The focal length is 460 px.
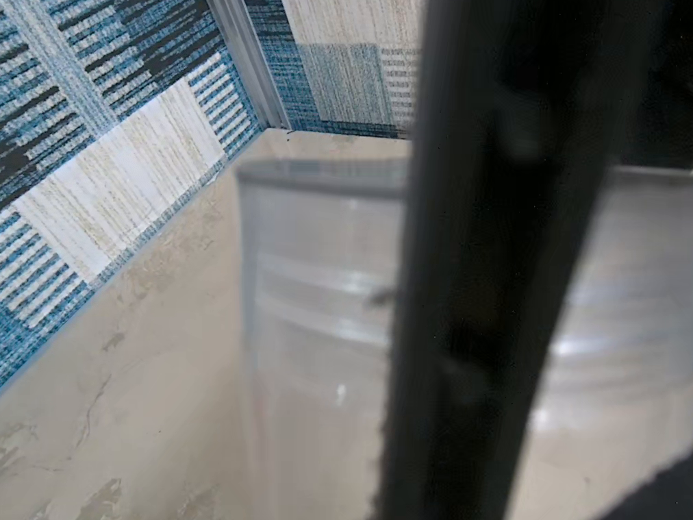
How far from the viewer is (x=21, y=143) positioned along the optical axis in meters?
0.535

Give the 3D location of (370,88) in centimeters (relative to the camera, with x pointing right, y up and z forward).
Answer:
(3.9, 21.8, 64.7)

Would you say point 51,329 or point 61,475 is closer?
point 61,475

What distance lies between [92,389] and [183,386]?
3.43 inches

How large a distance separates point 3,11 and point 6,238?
0.654ft

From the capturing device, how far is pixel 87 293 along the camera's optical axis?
0.554 metres

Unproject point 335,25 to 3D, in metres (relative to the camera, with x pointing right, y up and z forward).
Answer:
(-0.006, 0.277, 0.616)

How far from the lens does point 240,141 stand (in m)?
0.749

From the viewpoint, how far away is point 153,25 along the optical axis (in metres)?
0.624

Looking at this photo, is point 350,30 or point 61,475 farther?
point 350,30

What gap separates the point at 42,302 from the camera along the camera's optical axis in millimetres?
564

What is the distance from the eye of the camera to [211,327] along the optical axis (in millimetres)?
448

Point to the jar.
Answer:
(311, 390)

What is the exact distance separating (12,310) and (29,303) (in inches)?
0.59

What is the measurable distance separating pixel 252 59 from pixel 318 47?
0.383 feet

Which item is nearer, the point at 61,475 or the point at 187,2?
the point at 61,475

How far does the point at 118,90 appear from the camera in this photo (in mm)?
600

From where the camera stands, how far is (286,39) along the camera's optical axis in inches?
26.25
